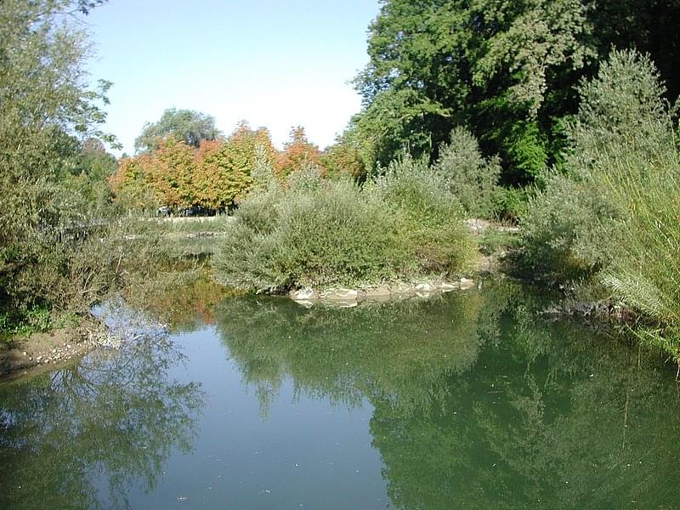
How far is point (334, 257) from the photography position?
60.7 ft

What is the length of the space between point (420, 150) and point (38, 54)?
2528 cm

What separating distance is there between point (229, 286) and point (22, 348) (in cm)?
960

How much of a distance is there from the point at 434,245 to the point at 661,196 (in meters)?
10.3

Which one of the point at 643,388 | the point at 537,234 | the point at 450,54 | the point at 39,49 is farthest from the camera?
the point at 450,54

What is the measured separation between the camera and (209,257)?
2595cm

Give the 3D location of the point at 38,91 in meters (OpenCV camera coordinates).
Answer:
(-5.70, -3.09, 12.24)

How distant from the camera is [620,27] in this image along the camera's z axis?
25.2 metres

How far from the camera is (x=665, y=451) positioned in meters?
7.76

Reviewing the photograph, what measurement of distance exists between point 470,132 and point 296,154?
696 inches

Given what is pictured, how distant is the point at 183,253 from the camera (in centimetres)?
1627

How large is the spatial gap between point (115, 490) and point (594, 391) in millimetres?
7279

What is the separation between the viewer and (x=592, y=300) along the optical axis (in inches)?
578

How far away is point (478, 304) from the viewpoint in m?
18.2

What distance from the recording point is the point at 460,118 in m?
34.2

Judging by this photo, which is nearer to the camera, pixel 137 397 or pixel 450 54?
pixel 137 397

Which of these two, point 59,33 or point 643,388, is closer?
point 643,388

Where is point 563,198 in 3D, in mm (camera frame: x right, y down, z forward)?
(5556, -1408, 16125)

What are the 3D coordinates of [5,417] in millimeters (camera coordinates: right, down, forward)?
(-4826, 2349, 9344)

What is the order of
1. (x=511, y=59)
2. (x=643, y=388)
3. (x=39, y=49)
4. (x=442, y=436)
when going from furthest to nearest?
(x=511, y=59)
(x=39, y=49)
(x=643, y=388)
(x=442, y=436)

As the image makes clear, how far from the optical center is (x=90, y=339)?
43.1 feet

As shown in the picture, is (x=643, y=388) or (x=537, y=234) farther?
(x=537, y=234)

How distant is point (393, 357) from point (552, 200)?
23.3 feet
